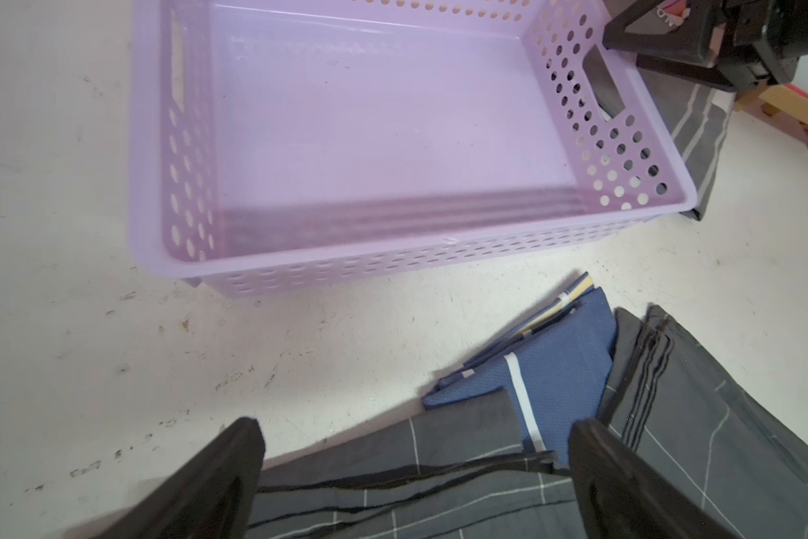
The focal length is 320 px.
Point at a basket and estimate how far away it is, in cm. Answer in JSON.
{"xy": [375, 124], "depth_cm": 27.4}
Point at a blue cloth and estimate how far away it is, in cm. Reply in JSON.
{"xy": [565, 362], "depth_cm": 24.4}
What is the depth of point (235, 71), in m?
0.254
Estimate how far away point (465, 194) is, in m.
0.276
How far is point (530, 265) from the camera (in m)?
0.273
